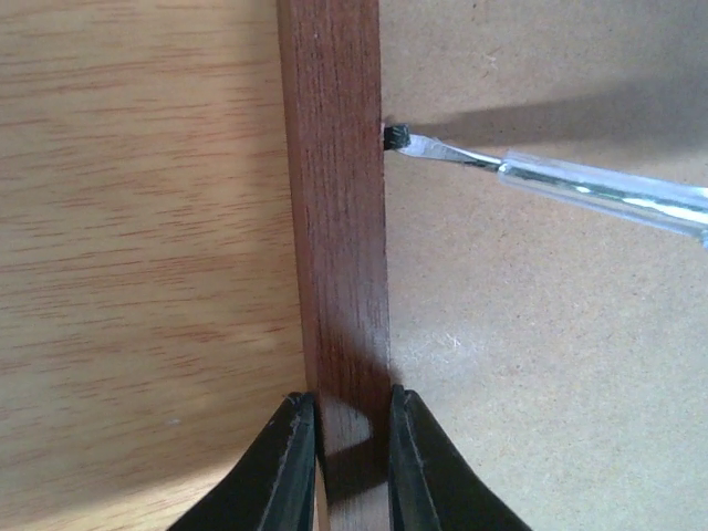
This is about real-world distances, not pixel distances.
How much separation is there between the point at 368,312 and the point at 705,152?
0.102 m

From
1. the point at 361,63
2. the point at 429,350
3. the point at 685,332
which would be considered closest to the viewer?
the point at 361,63

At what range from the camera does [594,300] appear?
111 mm

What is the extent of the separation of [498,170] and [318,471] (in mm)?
76

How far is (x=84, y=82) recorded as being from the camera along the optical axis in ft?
0.244

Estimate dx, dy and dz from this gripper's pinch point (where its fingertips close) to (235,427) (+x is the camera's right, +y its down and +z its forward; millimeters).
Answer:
(-26, 3, 1)

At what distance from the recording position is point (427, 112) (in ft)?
0.291

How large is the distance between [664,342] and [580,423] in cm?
3.4

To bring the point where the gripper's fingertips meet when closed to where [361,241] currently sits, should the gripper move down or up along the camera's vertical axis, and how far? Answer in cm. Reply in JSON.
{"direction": "up", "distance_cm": 3.8}

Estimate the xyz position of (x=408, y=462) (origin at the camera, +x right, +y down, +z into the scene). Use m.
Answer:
(0.010, 0.033, 0.071)

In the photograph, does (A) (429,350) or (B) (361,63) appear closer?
(B) (361,63)

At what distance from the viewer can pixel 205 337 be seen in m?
0.090

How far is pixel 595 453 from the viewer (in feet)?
0.403

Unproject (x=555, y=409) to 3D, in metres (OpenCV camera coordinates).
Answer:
(0.055, 0.039, 0.115)

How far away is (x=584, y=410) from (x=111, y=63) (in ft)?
0.450

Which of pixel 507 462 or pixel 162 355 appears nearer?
pixel 162 355

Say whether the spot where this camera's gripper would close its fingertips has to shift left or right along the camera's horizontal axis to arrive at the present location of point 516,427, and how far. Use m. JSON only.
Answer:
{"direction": "right", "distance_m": 0.043}

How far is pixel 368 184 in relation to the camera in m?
0.078

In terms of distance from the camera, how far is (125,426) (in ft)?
0.293

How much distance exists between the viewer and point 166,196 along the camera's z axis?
0.082 meters

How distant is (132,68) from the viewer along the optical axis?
0.076 meters

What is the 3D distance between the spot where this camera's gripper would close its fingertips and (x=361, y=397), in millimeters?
11

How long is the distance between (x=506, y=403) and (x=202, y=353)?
2.96 inches

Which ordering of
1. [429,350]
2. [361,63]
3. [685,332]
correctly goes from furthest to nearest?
[685,332] > [429,350] > [361,63]

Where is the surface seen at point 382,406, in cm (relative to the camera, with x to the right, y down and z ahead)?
(0.7, 3.0, 8.9)

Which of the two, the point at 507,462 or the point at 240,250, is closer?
the point at 240,250
